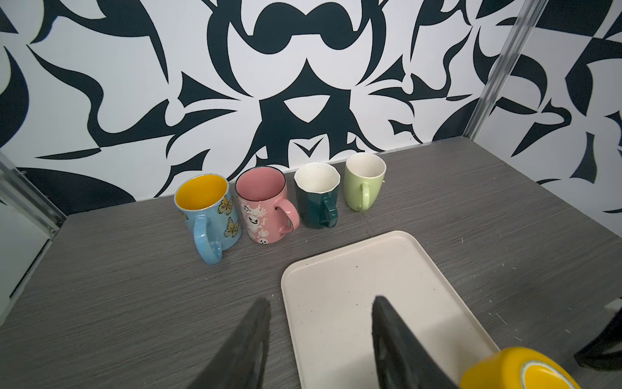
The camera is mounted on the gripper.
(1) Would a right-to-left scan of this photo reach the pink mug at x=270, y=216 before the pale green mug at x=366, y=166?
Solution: no
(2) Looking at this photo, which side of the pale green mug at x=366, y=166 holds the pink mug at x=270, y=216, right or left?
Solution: left
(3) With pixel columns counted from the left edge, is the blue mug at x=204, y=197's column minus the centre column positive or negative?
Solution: negative
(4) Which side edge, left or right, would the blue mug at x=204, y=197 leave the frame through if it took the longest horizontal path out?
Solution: right
